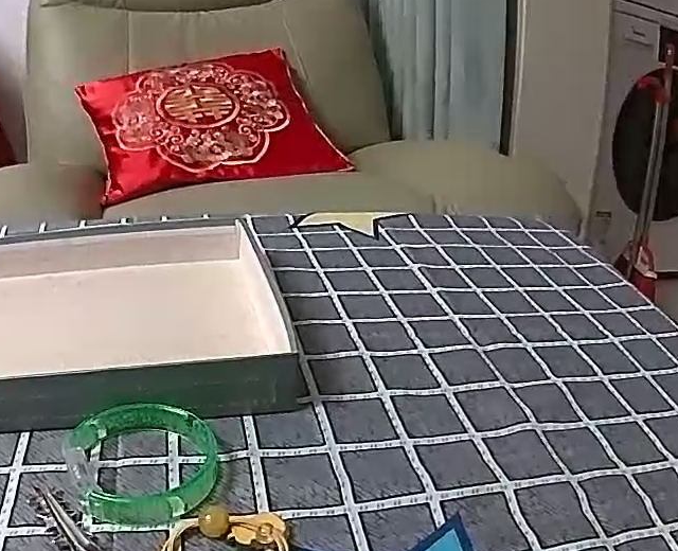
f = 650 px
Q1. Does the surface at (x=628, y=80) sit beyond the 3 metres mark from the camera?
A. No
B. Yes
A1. A

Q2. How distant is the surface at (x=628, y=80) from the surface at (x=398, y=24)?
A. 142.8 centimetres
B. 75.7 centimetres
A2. B

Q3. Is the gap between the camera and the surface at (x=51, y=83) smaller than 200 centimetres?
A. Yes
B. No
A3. A

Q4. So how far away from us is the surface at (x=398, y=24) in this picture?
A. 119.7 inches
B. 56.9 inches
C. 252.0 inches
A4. B

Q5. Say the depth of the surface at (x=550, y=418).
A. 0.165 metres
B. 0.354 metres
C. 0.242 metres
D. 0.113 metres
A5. B

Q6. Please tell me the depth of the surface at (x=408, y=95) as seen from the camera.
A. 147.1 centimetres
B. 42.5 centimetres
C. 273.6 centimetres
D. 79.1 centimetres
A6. A

